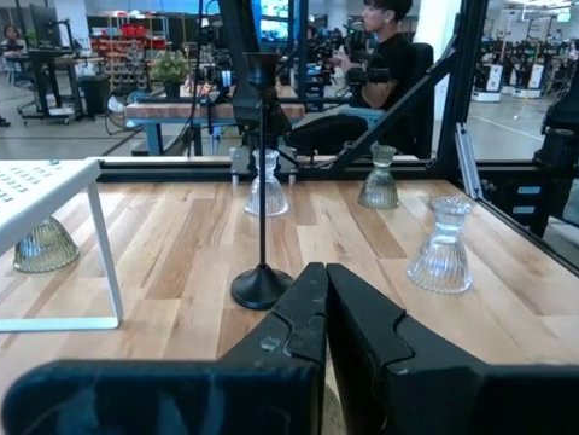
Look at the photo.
Q: Which is nearer in depth, point (315, 232) or point (4, 248)?
A: Point (4, 248) is in front.
Q: How far off is point (516, 65) from whoever took this picture?
A: It's about 386.5 cm away.
Q: camera to point (368, 161) distance pls
A: It's about 80.8 cm away.
Q: Let me know the depth of point (151, 104).
A: It's 186.3 cm away.
